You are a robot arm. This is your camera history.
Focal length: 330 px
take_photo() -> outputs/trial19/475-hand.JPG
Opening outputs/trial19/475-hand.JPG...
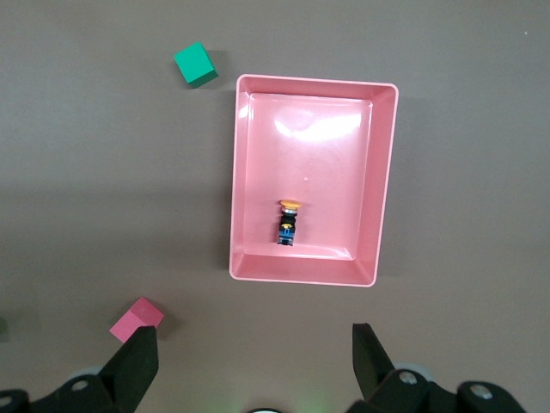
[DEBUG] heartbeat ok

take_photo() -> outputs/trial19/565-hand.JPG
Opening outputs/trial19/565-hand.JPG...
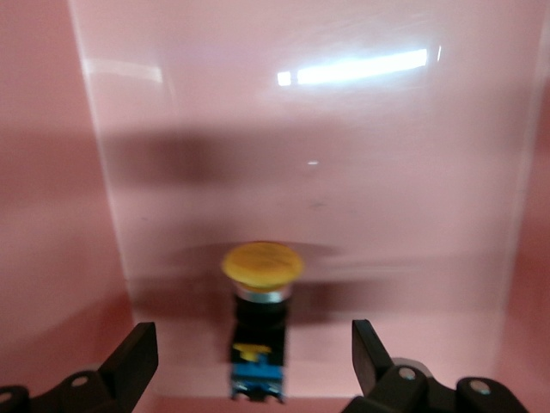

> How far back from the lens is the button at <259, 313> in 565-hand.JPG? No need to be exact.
about 17 cm
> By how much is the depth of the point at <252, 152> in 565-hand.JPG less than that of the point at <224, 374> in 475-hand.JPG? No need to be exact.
52 cm
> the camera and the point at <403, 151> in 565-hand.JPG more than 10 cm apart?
yes
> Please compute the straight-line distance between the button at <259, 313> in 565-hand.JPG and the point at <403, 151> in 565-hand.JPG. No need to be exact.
about 11 cm
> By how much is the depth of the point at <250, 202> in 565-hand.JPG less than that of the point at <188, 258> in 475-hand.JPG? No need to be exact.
46 cm
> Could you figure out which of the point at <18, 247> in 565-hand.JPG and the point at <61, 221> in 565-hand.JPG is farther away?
the point at <61, 221> in 565-hand.JPG
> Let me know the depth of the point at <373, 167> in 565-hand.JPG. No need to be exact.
about 17 cm
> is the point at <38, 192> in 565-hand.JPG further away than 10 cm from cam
yes
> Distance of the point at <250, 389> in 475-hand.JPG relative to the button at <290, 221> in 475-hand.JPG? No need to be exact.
about 38 cm
